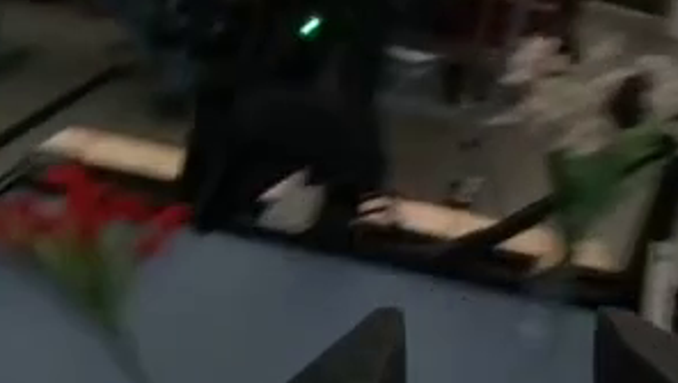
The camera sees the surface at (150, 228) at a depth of 0.862 m.
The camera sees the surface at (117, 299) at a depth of 0.746 m.
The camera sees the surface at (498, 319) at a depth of 0.825 m.
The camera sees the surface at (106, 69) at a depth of 3.943 m.
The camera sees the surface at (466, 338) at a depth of 0.783 m.
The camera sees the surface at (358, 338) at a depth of 0.094 m.
